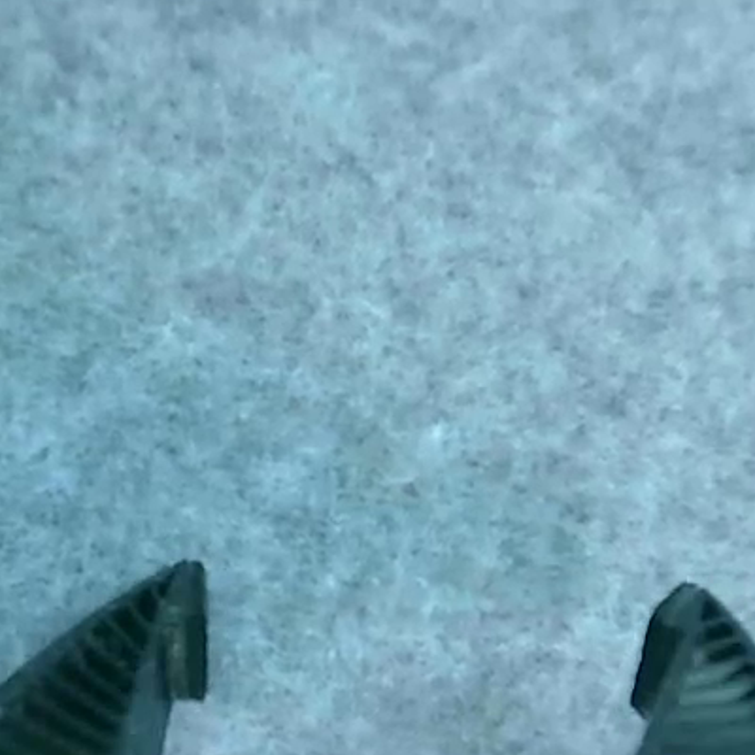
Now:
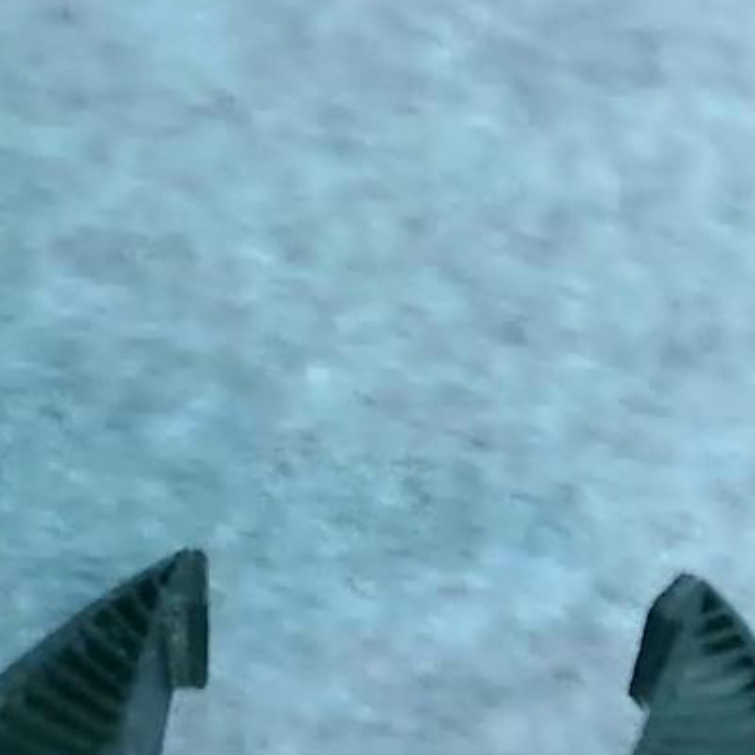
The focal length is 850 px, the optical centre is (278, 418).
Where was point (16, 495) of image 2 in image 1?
[122, 520]
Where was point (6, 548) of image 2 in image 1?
[109, 572]
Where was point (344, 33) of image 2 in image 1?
[468, 97]
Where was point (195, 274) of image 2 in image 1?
[310, 317]
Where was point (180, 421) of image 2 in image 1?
[285, 459]
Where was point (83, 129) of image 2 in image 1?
[215, 172]
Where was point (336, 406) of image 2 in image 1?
[437, 454]
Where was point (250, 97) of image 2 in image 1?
[374, 151]
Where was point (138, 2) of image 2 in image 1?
[275, 56]
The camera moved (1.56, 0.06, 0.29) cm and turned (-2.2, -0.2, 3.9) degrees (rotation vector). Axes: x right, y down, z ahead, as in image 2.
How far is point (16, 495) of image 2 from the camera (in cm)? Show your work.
Match in image 1: (122, 520)
Lens distortion: small
Without the rotation = (122, 520) rotated by (2.2, 0.2, -3.9) degrees = (132, 497)
Shift in x = 132 - 16 = 116 px
Pixels from centre = 132 - 278 = -146 px
Depth = (focal length * move right - pixels from centre * move ahead) / shift = (850 * 1.56 - (-146) * 0.29) / 116 = (1326 - (-42.34)) / 116 = 1368.34 / 116 = 11.8 cm
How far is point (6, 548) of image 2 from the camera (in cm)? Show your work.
Match in image 1: (109, 572)
Lens distortion: small
Without the rotation = (109, 572) rotated by (2.2, 0.2, -3.9) degrees = (123, 549)
Shift in x = 123 - 6 = 117 px
Pixels from centre = 123 - 278 = -155 px
Depth = (focal length * move right - pixels from centre * move ahead) / shift = (850 * 1.56 - (-155) * 0.29) / 117 = (1326 - (-44.95)) / 117 = 1370.95 / 117 = 11.7 cm
